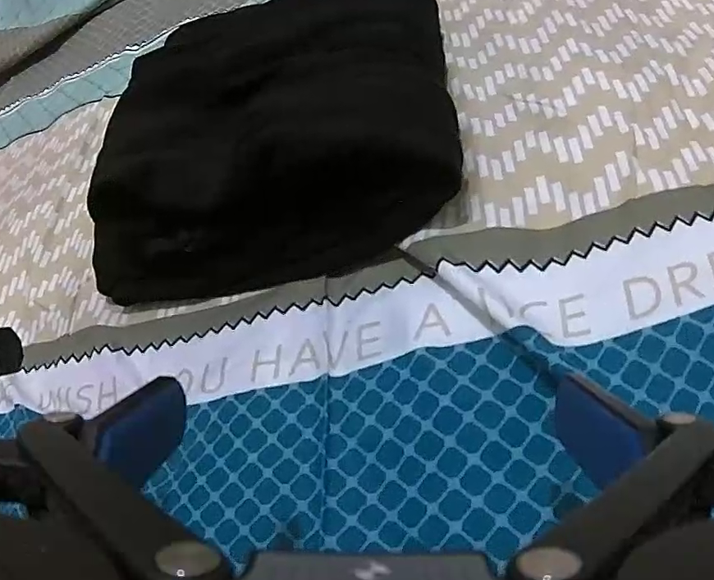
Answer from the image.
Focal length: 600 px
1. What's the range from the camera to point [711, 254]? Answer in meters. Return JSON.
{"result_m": 0.222}
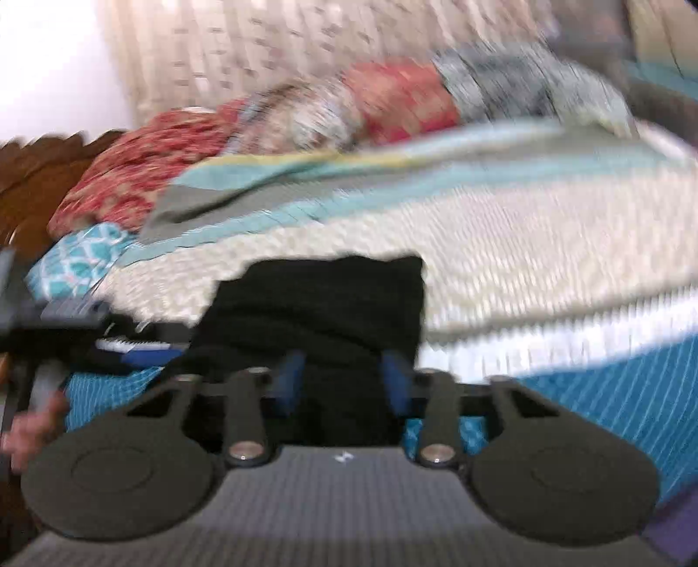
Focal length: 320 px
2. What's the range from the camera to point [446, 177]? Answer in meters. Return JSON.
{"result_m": 0.530}
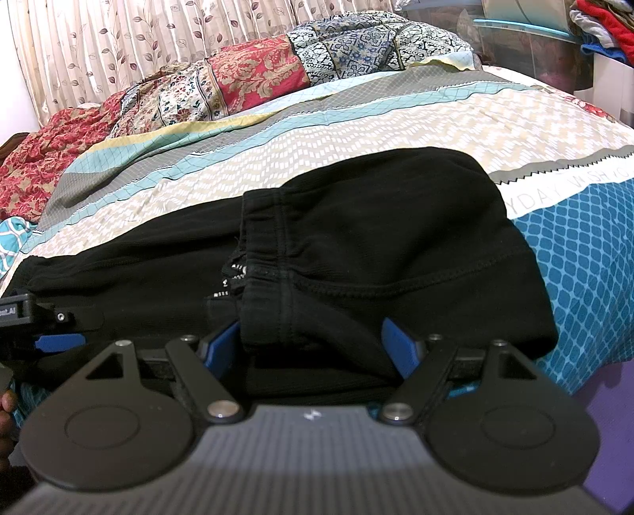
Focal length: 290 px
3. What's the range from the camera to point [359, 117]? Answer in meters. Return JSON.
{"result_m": 0.452}
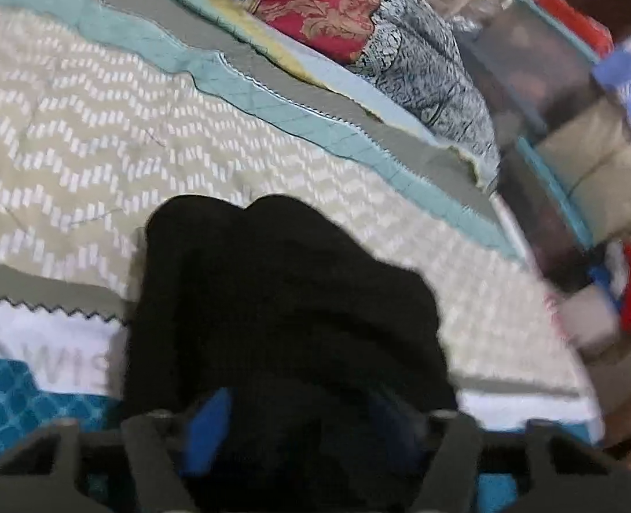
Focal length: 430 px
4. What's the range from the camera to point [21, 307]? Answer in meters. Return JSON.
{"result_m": 0.167}
